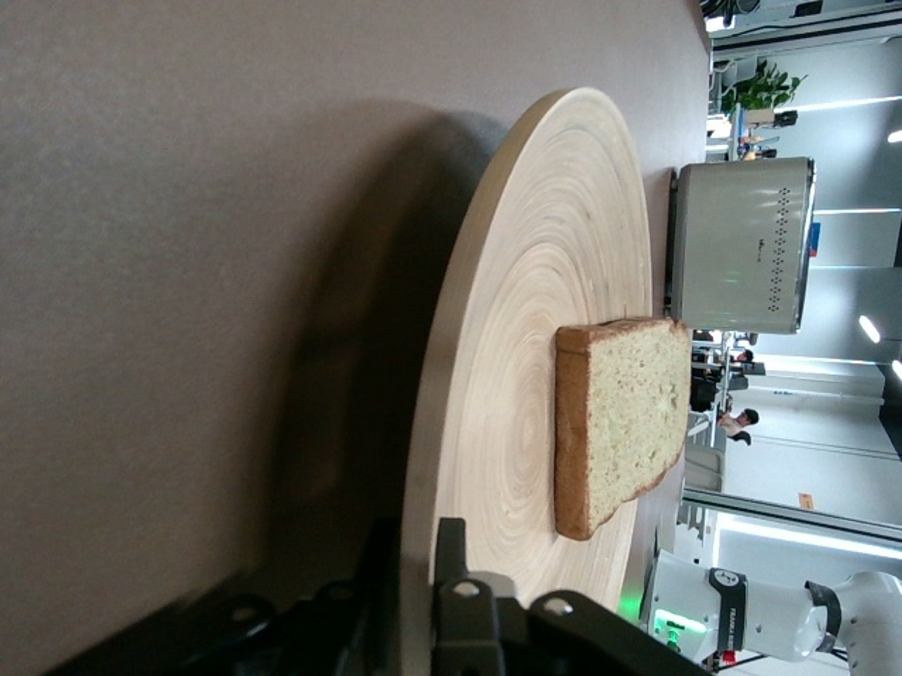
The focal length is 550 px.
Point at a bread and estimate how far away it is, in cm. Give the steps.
Position in the image: (622, 372)
Edges: (621, 502), (623, 320)
Size in the image = sqrt((623 - 621)**2 + (502 - 320)**2) = 182 px
Actual size ~ 10.6 cm
Depth = focal length * actual size / size in the image = 550 * 10.6 / 182 = 32.0 cm
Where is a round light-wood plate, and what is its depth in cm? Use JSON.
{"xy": [550, 254], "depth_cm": 24.8}
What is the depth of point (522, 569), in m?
0.263
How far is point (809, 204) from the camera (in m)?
0.699
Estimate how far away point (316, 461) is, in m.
0.151
